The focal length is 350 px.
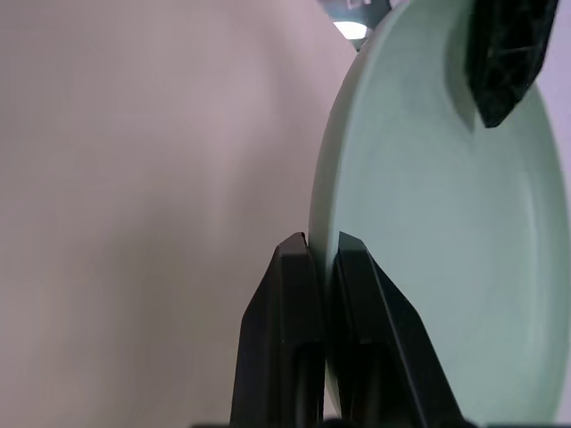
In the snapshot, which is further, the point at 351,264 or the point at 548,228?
the point at 548,228

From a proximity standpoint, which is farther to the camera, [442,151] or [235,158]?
[235,158]

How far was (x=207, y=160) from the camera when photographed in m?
0.22

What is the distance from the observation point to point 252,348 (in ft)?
0.21

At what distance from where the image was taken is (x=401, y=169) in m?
0.13

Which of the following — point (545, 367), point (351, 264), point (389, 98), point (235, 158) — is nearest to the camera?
point (351, 264)

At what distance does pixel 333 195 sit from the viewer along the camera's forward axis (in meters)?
0.08

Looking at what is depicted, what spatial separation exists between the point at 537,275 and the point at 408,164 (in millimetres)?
114

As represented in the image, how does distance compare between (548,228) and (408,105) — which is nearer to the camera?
(408,105)

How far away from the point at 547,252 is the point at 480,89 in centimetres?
10.4

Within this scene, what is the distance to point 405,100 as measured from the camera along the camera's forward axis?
5.08 inches

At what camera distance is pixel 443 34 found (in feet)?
0.43

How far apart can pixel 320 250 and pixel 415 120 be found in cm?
8.3

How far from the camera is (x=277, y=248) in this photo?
0.08 meters

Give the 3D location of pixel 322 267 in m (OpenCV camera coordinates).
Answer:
(0.009, 0.011, 0.077)

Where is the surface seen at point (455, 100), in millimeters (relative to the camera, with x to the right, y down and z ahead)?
(73, -48, 147)

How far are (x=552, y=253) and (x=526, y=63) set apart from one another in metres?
0.11

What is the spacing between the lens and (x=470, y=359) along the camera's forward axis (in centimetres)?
15.7

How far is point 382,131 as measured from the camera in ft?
0.40

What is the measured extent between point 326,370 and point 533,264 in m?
0.17

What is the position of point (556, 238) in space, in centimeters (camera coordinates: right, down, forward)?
(14.4, 1.2, 18.4)

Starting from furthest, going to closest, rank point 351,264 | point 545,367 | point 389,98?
point 545,367 → point 389,98 → point 351,264

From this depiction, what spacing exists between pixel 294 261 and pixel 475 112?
0.418 feet
